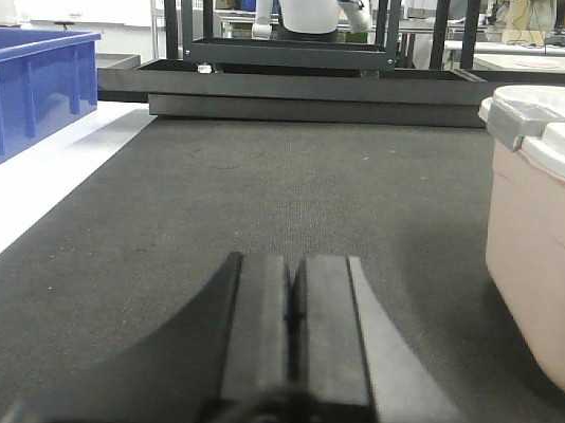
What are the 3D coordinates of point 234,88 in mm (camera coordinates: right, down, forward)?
(-88, -226, 944)

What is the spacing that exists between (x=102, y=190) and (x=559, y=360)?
50.7 cm

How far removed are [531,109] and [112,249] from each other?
367 mm

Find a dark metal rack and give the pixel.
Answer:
(293, 49)

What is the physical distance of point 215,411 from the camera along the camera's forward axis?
67 millimetres

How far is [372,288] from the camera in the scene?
440 mm

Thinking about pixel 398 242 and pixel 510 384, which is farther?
pixel 398 242

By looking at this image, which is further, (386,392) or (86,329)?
(86,329)

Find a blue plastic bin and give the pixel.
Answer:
(18, 90)

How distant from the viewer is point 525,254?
1.154ft

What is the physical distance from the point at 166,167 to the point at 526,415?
0.538 m

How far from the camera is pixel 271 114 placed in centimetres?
95.4

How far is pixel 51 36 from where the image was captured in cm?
94.9

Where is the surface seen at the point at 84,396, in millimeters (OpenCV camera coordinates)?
(-24, 22, 65)

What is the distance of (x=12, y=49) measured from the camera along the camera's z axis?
735mm

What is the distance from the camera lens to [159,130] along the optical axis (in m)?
0.913

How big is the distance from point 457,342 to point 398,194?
286 mm

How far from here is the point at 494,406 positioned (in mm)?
317

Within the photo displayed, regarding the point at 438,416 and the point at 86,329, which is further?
the point at 86,329
